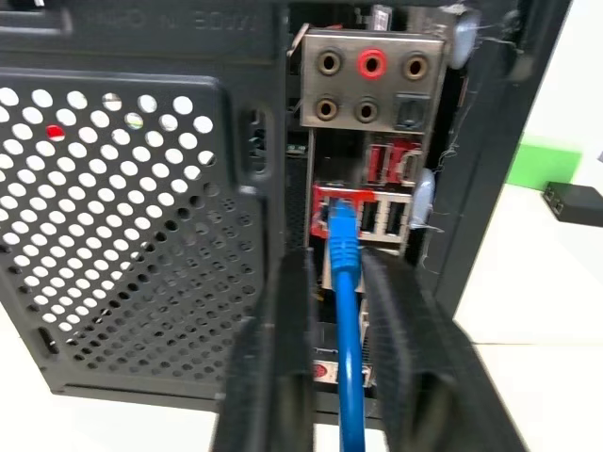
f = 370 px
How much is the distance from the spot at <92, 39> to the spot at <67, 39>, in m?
0.007 meters

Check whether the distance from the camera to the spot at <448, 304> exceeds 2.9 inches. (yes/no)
yes

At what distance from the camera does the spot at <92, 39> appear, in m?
0.101 meters

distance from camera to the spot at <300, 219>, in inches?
5.3 inches

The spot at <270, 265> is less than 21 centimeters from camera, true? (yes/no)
yes

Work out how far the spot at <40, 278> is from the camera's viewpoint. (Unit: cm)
15.1 centimeters

